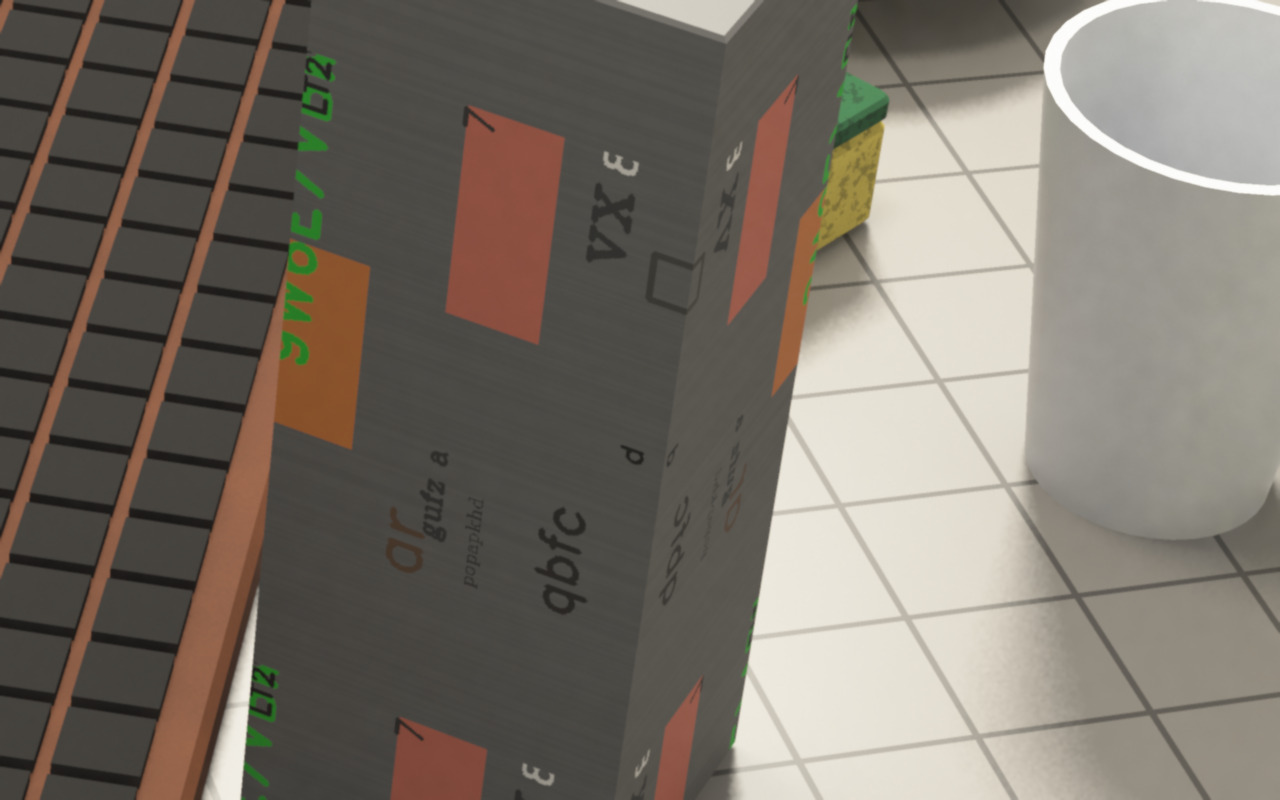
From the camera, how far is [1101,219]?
3.083 feet

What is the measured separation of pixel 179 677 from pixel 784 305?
5.37 inches

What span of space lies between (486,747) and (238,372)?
0.141m

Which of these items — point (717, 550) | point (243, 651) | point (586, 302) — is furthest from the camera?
point (243, 651)

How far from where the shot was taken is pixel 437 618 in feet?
2.757

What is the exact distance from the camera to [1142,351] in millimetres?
952

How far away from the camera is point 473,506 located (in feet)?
2.704

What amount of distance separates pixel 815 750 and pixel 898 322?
0.145m

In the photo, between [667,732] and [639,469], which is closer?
[639,469]

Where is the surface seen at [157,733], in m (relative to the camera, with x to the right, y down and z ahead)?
(-0.086, 0.060, 0.878)

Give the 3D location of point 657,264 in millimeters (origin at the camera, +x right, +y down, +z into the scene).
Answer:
(3, -22, 783)

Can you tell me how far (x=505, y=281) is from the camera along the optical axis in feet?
2.615

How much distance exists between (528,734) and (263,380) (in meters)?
0.148

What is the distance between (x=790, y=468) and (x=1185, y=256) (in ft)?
0.329

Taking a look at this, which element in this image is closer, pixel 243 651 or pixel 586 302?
pixel 586 302

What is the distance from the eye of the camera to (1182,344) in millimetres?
949

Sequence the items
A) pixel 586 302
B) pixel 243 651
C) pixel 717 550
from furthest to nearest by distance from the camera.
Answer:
pixel 243 651
pixel 717 550
pixel 586 302

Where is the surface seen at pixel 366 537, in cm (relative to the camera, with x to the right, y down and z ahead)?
(-4.7, 2.3, 83.8)

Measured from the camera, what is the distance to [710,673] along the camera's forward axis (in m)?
0.880

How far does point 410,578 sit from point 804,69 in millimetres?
113

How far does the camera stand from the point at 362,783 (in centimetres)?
86.8

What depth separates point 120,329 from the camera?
0.972 m
